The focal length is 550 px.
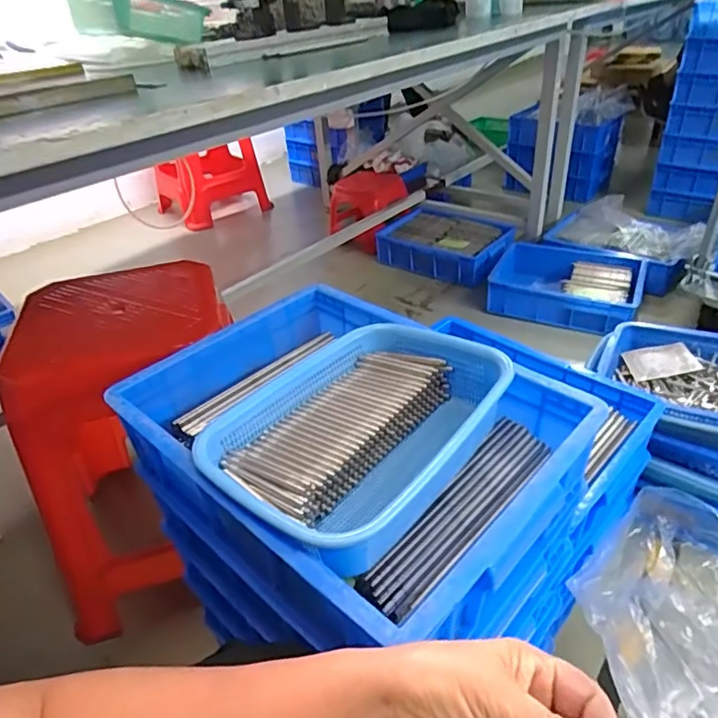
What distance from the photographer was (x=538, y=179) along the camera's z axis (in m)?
1.814

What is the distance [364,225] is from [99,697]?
1.725 meters

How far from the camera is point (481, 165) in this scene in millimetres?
2418

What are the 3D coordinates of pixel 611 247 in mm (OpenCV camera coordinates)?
(780, -345, 1676)

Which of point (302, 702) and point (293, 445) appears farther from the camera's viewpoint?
point (293, 445)

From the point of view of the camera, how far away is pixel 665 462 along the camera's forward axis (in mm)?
873

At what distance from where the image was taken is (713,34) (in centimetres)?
172.6

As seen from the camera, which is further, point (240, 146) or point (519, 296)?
point (240, 146)

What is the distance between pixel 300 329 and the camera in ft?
2.350

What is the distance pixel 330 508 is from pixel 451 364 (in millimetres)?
203

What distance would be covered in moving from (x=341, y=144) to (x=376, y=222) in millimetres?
675

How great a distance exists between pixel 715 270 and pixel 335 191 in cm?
125.0

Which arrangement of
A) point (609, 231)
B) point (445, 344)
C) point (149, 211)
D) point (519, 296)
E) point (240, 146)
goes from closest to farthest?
point (445, 344) < point (519, 296) < point (609, 231) < point (240, 146) < point (149, 211)

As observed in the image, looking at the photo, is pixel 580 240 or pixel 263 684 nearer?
pixel 263 684

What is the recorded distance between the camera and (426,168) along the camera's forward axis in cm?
225.0

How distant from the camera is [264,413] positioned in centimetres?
54.5

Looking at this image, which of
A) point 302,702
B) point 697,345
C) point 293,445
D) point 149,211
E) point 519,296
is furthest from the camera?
point 149,211

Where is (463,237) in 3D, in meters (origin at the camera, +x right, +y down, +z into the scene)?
(0.355, -0.414, 1.856)

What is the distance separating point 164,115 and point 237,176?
1.775 metres

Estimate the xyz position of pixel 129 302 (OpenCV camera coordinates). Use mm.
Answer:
(-333, -82, 805)

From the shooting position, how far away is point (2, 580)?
3.312 feet

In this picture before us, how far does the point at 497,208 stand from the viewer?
7.275ft

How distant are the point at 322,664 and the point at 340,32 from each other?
1.120m
